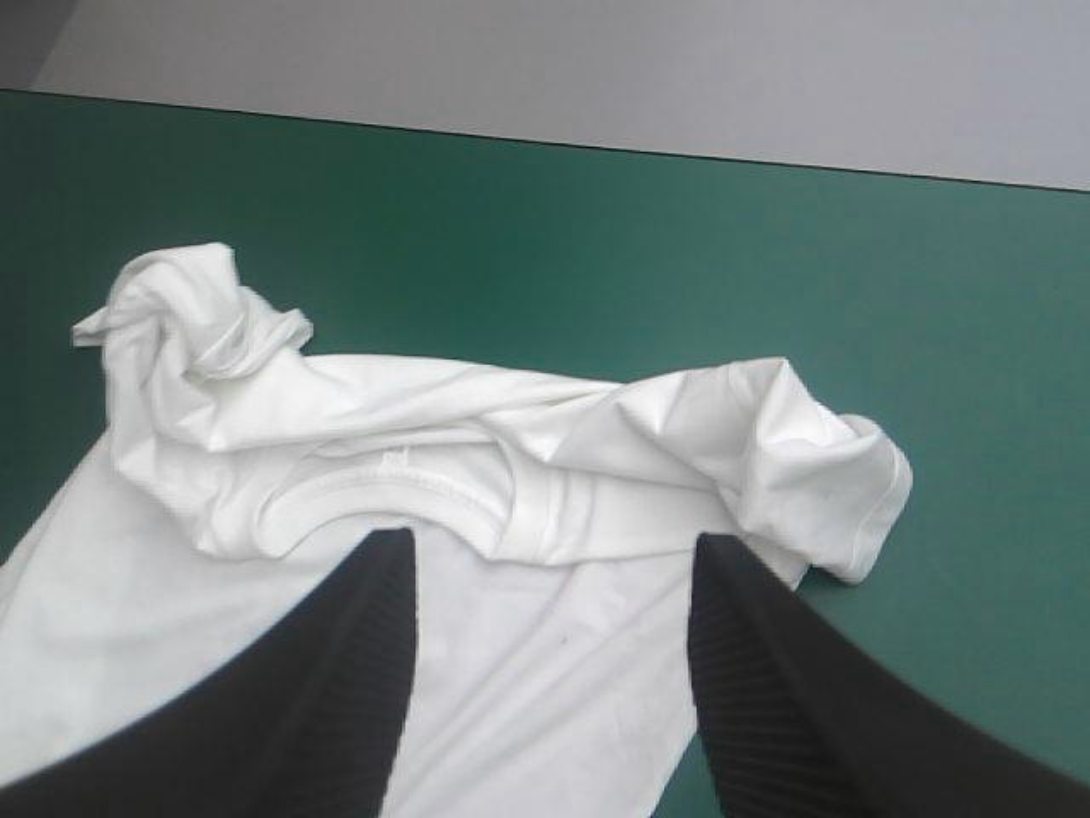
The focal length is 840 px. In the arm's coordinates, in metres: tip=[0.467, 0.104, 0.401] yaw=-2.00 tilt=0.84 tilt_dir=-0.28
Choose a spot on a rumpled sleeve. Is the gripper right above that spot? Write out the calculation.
Rumpled sleeve: pixel (801, 462)
Spot straight below the gripper: (647, 736)
Gap right in the image ≈ 0.073 m
Gap up in the image ≈ 0.103 m
Image right, in the arm's axes = (cos(yaw), sin(yaw)) = (cos(-2.00), sin(-2.00)) = (-0.416, -0.909)
Image up, in the arm's axes = (-sin(yaw), cos(yaw)) = (0.909, -0.416)
Move = gap right × image right + gap up × image up = 0.073 × (-0.416, -0.909) + 0.103 × (0.909, -0.416) = (0.063, -0.109) m
Target = tip + move = (0.467, 0.104) + (0.063, -0.109) = (0.530, -0.005) m
Distance to move = √(0.063² + (-0.109)²) = 0.126 m
Lined up (within 0.02 m)? 0.126 ≥ 0.02, so no
